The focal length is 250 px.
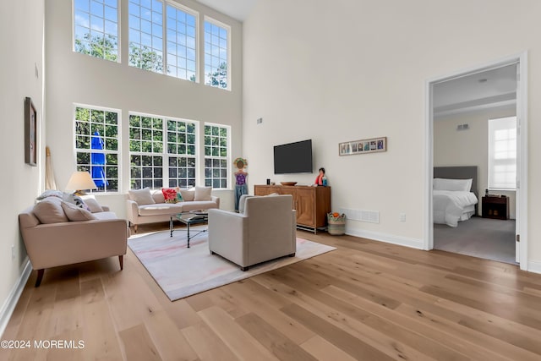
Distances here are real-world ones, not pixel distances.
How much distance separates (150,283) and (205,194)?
3699mm

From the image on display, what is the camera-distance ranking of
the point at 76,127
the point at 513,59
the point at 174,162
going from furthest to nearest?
the point at 174,162 > the point at 76,127 > the point at 513,59

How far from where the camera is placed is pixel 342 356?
4.64 ft

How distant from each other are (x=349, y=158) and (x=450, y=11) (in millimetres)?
2344

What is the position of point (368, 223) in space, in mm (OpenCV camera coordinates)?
(1634, 715, 4180)

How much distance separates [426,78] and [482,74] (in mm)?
1720

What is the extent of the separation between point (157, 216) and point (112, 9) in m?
4.56

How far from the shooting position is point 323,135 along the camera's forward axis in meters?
4.90

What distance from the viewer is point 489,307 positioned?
6.35ft

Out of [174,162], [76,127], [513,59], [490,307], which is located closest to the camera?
[490,307]

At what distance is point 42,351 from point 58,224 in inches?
53.4

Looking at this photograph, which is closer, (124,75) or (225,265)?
(225,265)

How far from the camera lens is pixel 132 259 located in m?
3.20

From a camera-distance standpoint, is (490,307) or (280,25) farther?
(280,25)

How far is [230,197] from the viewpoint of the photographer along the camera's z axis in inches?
279

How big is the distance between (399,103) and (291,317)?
3392 mm

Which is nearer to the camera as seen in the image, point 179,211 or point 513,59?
point 513,59

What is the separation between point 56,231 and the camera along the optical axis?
2434mm

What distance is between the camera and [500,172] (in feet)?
21.0

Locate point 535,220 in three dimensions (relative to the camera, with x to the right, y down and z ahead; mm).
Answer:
(2807, 421, 2668)

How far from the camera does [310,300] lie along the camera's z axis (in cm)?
207

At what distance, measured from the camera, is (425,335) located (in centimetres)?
160

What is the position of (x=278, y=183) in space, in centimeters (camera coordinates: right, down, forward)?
(19, 6, 604)
